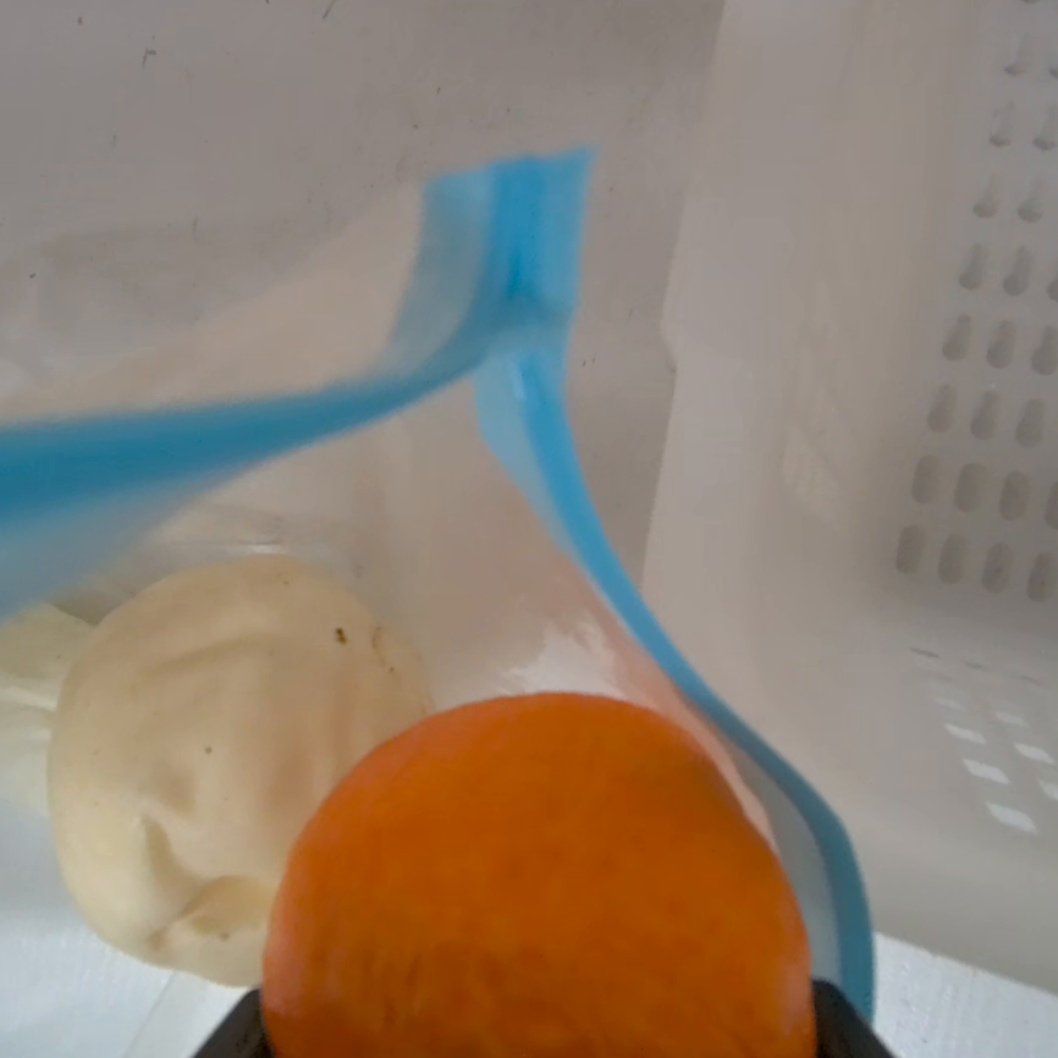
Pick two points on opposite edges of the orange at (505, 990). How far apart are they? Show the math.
Physical span ≈ 5.4 cm
Endpoints: (263, 990), (810, 990)
Apparent span = 810 − 263 = 547 px
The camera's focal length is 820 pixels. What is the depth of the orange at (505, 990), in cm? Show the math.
Distance from the camera = focal length × physical span ÷ apparent span = 820 × 5.4 ÷ 547 = 8.1 cm
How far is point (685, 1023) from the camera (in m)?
0.074
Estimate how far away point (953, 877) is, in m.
0.101
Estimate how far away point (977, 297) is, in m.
0.196
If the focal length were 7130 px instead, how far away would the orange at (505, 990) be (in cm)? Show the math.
Distance from the camera = focal length × physical span ÷ apparent span = 7130 × 5.4 ÷ 547 = 70.4 cm
